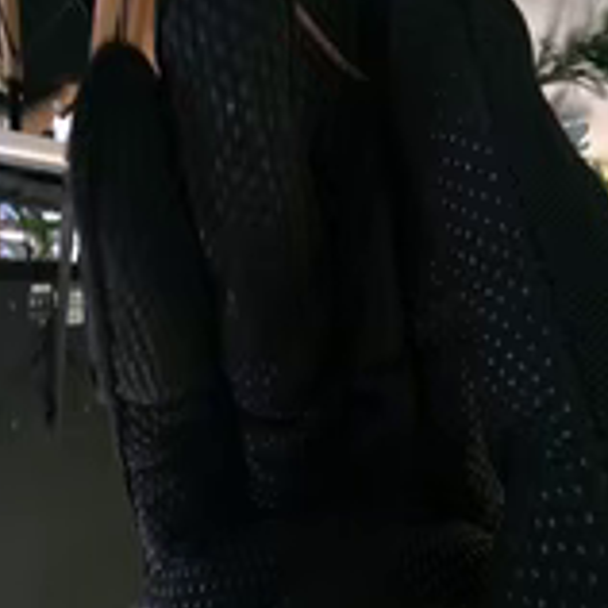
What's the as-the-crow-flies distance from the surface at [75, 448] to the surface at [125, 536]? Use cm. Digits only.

13.4

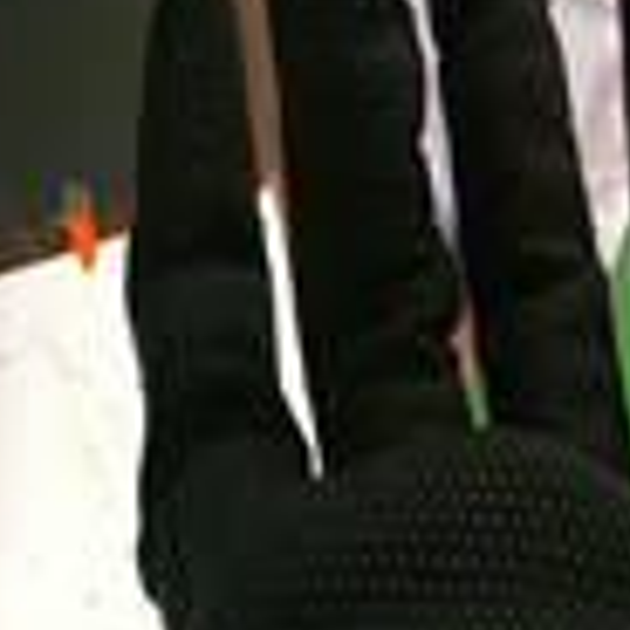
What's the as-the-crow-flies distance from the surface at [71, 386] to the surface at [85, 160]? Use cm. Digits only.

4.5

